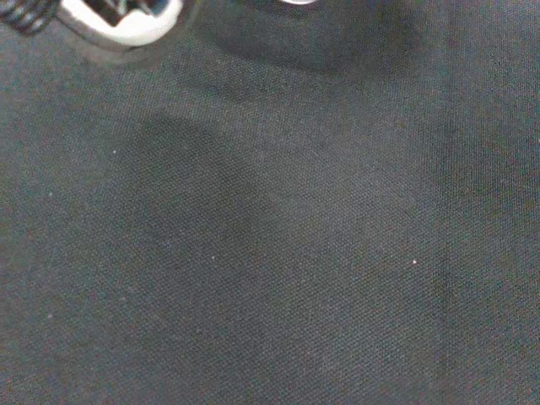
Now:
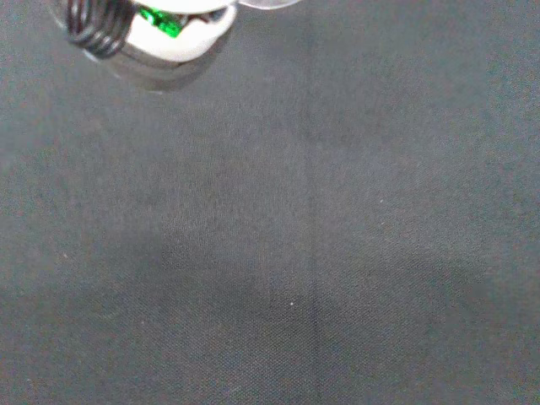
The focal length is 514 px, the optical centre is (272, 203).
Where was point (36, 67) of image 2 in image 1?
out of view
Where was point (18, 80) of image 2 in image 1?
out of view
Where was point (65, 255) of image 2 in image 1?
[111, 155]
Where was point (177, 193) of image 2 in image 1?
[266, 94]
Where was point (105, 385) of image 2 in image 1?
[155, 340]
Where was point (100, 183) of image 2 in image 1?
[164, 65]
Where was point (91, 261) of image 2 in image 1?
[146, 169]
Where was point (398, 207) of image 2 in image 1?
out of view
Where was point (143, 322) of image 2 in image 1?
[209, 262]
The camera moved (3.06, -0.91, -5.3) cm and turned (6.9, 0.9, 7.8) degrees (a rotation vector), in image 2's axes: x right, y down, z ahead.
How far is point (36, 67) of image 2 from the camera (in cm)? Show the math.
In image 1: out of view, so can't triangulate
Estimated depth ≈ 22.6 cm
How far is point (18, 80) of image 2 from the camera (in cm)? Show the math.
In image 1: out of view, so can't triangulate
Estimated depth ≈ 22.2 cm
